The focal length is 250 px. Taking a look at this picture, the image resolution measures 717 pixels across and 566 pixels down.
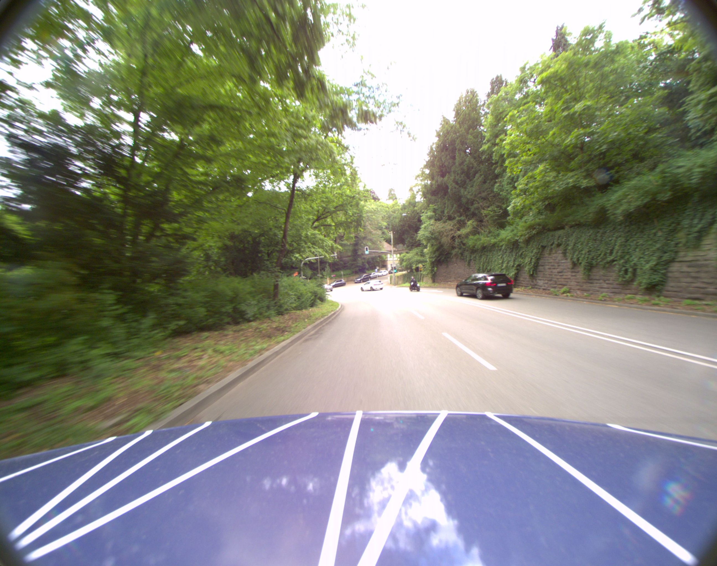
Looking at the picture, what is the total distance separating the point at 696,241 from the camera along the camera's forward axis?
8.44 m

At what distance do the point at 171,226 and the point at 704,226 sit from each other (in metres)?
15.9

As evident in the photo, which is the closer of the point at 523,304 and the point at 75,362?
the point at 75,362

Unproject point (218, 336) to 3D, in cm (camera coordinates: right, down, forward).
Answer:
(-416, 149, 743)

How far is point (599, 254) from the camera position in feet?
39.8

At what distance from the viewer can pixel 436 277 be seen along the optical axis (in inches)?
1269

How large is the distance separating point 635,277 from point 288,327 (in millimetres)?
14208

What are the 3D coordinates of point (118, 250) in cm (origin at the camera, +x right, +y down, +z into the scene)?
(-578, -84, 603)

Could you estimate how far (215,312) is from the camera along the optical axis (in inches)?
292

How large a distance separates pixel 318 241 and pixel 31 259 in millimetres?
13904

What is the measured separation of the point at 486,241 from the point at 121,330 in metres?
23.6

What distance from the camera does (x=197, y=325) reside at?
699cm

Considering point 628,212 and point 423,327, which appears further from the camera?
point 628,212

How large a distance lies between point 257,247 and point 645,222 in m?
20.2

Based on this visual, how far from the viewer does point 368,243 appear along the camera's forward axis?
7360cm

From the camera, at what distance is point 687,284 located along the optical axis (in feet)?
28.8

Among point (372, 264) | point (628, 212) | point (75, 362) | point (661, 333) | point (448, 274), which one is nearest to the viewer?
point (75, 362)

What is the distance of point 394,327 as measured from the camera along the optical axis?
30.2 feet

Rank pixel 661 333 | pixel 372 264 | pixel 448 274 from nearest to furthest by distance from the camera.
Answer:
pixel 661 333, pixel 448 274, pixel 372 264

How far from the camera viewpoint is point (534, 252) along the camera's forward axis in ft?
55.3

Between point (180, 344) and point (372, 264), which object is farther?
point (372, 264)

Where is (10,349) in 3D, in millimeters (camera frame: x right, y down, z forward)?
(-5397, 981, 3890)

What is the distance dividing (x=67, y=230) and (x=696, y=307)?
57.0 ft
